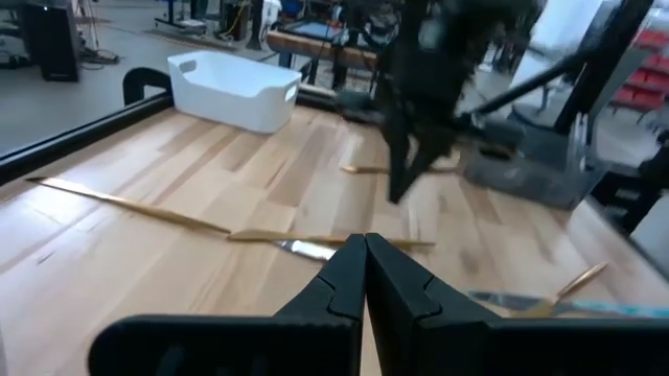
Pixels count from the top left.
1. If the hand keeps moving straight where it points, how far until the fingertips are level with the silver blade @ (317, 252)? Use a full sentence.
Moving straight along its axis, the tool tip reaches the level of the silver blade @ (317, 252) after 19.6 centimetres.
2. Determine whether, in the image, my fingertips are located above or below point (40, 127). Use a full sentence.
The fingertips appear below point (40, 127) in the image.
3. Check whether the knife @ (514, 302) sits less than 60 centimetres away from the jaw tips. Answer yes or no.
yes
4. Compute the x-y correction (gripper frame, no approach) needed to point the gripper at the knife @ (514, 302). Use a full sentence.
Aligning the claw with the knife @ (514, 302) in the tool frame takes 16.1 centimetres right and 15.6 centimetres down.
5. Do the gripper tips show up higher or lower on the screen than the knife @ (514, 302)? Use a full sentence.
In the image, the gripper tips appear higher than the knife @ (514, 302).
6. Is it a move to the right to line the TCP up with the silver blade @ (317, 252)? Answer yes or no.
no
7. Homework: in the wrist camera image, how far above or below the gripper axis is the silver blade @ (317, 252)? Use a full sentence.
From the hand camera's perspective, the silver blade @ (317, 252) is offset from the gripper centerline by 11.4 centimetres down.
